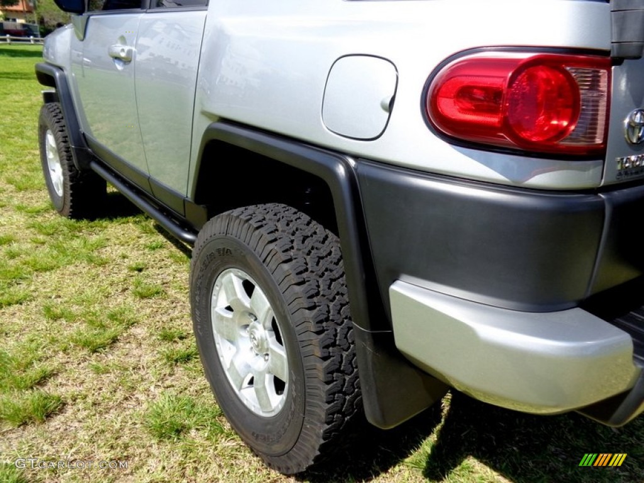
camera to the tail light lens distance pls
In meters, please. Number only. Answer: 1.80
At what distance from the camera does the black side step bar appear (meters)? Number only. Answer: 3.26
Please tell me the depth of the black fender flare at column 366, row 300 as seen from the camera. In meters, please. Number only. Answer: 2.02
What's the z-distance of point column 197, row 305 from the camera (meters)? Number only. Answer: 2.62
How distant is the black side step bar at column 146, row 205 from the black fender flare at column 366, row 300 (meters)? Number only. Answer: 1.50
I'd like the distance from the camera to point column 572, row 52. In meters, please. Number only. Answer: 1.76
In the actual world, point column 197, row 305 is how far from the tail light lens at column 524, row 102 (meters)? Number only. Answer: 1.27
